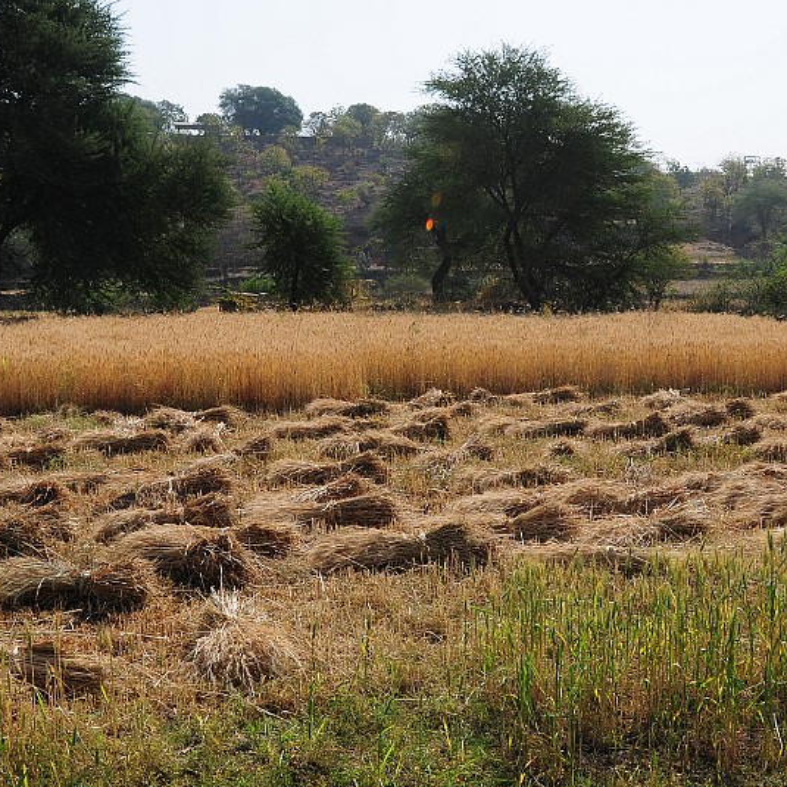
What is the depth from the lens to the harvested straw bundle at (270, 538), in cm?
570.7
